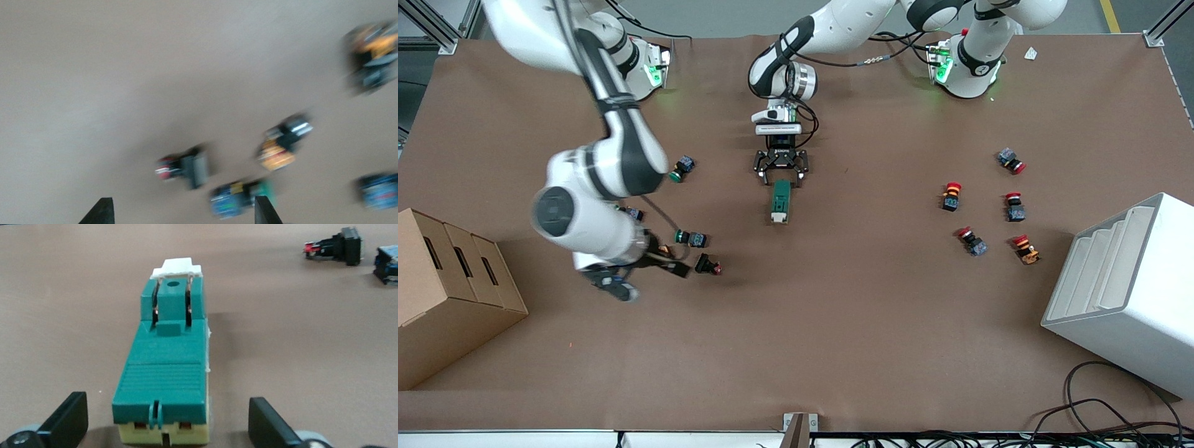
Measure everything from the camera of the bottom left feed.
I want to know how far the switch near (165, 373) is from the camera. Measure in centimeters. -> 13.9 centimeters
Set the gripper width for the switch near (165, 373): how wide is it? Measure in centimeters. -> 4.4 centimeters
